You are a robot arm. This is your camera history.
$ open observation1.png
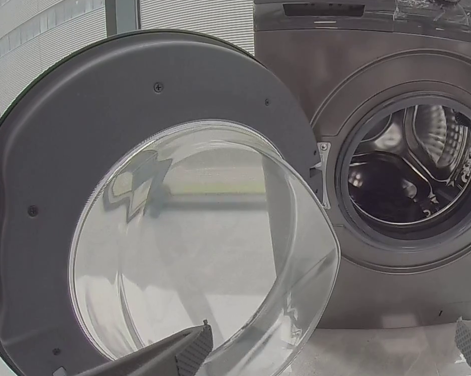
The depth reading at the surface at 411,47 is 0.31 meters.
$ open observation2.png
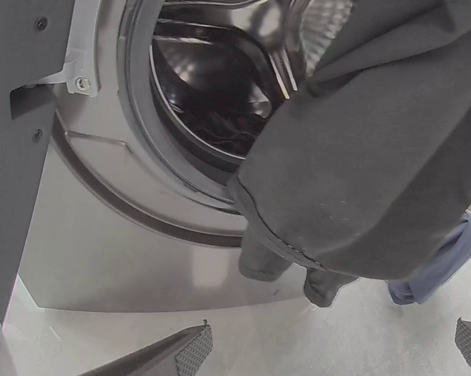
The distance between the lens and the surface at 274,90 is 0.53 meters.
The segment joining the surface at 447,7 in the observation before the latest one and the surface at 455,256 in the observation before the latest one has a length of 0.51 meters.
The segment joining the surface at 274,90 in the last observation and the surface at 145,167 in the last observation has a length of 0.36 meters.
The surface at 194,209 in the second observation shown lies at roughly 0.30 meters from the camera.
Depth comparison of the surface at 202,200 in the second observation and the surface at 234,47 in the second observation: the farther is the surface at 234,47 in the second observation.
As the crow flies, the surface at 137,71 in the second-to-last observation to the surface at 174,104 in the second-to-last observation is 0.04 meters.
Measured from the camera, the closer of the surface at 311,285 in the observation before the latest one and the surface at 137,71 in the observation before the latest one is the surface at 137,71 in the observation before the latest one.
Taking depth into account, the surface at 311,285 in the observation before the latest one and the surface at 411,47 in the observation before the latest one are 0.39 meters apart.
